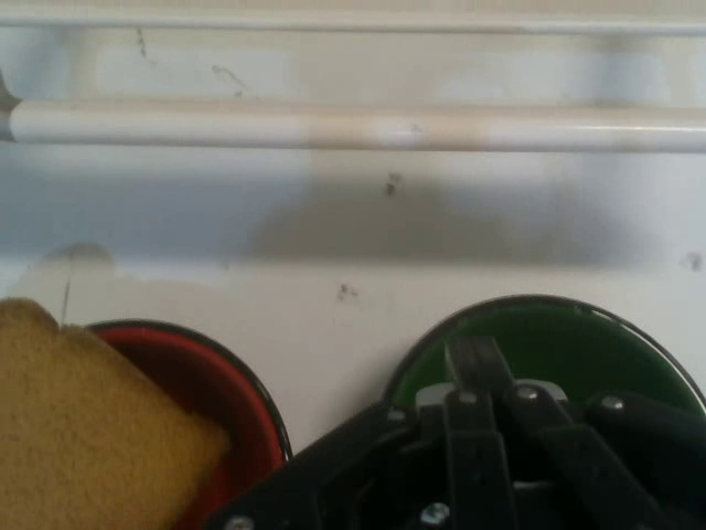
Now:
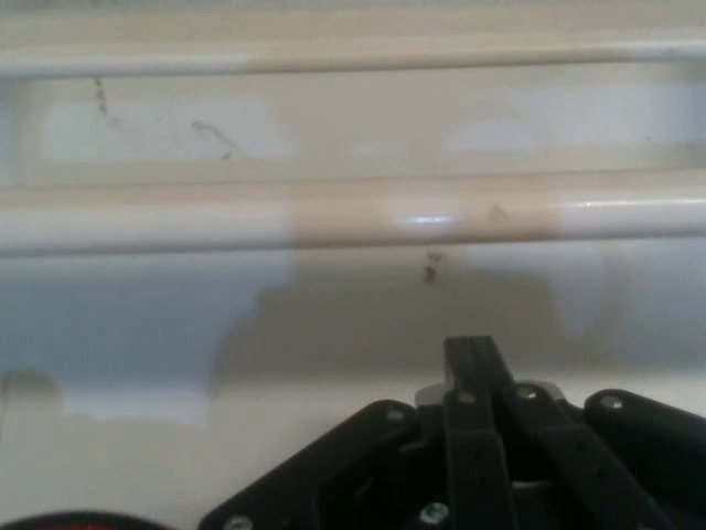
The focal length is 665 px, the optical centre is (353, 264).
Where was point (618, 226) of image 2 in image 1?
[494, 138]
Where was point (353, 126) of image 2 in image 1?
[339, 75]
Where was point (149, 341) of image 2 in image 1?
[179, 228]
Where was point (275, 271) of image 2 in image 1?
[274, 181]
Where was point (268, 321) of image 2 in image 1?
[268, 218]
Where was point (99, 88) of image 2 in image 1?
[140, 37]
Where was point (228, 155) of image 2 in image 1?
[241, 92]
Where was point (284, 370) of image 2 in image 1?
[278, 253]
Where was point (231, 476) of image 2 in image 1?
[237, 323]
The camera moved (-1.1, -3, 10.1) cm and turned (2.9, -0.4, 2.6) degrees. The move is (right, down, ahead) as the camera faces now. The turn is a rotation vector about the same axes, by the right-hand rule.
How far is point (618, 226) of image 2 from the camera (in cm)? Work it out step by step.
Match in image 1: (494, 138)
Lens distortion: small
Corrected for the turn = (494, 138) rotated by (-2.9, 0.4, -2.6) degrees = (493, 166)
Disparity in x = 493 − 618 = -125 px
Pixels from centre = 493 − 353 = 140 px
Depth = (focal length × move right − pixels from centre × move ahead) / disparity = (665 × (-1.1) − 140 × 10.1) / (-125) = (-731.5 − 1414) / (-125) = -2145.5 / (-125) = 17.2 cm
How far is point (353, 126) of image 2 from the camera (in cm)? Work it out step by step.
Match in image 1: (339, 75)
Lens distortion: small
Corrected for the turn = (339, 75) rotated by (-2.9, 0.4, -2.6) degrees = (336, 112)
Disparity in x = 336 − 353 = -17 px
Pixels from centre = 336 − 353 = -17 px
Depth = (focal length × move right − pixels from centre × move ahead) / disparity = (665 × (-1.1) − (-17) × 10.1) / (-17) = (-731.5 − (-171.7)) / (-17) = -559.8 / (-17) = 32.9 cm
